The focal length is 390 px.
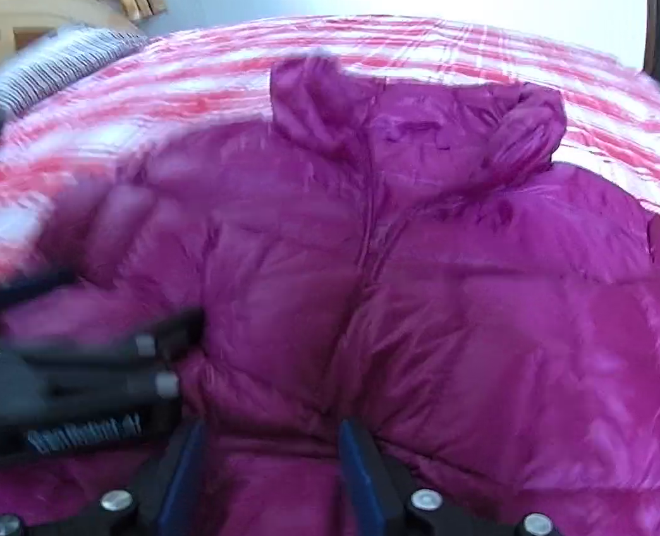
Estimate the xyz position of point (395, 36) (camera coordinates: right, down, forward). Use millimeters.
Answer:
(140, -447, 643)

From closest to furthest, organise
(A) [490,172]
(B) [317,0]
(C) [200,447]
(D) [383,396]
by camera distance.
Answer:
1. (C) [200,447]
2. (D) [383,396]
3. (A) [490,172]
4. (B) [317,0]

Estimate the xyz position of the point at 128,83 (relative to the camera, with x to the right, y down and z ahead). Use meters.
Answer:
(-0.362, -0.372, 0.608)

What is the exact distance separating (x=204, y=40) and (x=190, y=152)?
857mm

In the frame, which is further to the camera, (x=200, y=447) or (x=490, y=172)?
(x=490, y=172)

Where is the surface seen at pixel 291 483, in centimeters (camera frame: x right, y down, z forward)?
(-1.1, 6.9, 10.9)

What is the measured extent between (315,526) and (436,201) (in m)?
0.16

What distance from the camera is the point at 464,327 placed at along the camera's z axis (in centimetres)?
12.6

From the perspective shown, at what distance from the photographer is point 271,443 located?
12.1 centimetres

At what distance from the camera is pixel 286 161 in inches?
8.59

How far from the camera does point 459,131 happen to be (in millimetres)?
236

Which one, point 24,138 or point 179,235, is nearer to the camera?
point 179,235

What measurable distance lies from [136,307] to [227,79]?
1.403 feet

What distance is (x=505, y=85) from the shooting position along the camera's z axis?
0.742ft

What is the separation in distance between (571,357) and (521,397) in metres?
0.03

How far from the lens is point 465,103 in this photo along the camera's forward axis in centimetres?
24.4

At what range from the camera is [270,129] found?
25.0 centimetres

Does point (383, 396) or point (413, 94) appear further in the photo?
point (413, 94)

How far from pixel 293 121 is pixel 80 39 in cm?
125.8

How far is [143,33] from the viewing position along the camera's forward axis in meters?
1.43

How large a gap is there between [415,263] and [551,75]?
21.10 inches

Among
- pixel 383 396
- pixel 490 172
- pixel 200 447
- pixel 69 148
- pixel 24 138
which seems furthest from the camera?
pixel 24 138

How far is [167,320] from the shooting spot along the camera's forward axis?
14.0 cm
